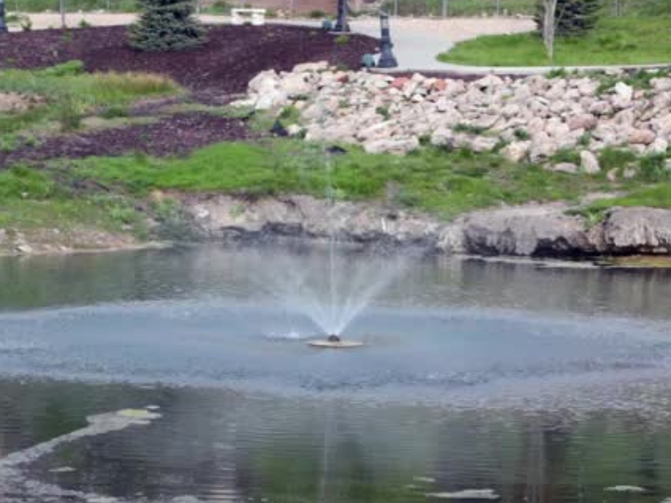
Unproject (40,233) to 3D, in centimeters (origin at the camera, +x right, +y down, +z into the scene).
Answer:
(-697, -43, 4235)

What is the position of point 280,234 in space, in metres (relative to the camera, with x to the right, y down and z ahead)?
(-1.36, -0.41, 44.60)

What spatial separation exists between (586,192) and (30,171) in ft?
46.0

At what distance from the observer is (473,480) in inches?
863

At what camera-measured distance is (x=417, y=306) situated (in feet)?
117

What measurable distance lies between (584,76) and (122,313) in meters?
21.4

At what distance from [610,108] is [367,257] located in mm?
9957

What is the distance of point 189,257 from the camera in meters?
41.6

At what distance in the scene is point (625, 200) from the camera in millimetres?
43227

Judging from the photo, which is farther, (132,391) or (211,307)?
(211,307)

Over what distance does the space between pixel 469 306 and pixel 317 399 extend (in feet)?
31.7

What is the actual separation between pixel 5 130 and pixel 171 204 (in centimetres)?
754

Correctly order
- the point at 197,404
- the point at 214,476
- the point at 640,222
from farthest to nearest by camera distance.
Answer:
the point at 640,222
the point at 197,404
the point at 214,476

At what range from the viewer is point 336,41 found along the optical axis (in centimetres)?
5997

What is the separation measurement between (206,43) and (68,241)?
2162 centimetres

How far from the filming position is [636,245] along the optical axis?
137 feet

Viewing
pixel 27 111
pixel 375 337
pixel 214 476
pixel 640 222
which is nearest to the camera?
pixel 214 476

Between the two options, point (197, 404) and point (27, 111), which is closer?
point (197, 404)

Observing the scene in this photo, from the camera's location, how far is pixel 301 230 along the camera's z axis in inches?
1752

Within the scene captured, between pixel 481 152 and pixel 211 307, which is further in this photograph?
pixel 481 152

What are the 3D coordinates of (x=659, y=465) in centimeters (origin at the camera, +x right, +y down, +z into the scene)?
(415, 275, 2281)

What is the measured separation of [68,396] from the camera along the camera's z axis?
85.9ft

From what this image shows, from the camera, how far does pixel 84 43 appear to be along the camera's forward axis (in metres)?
64.5
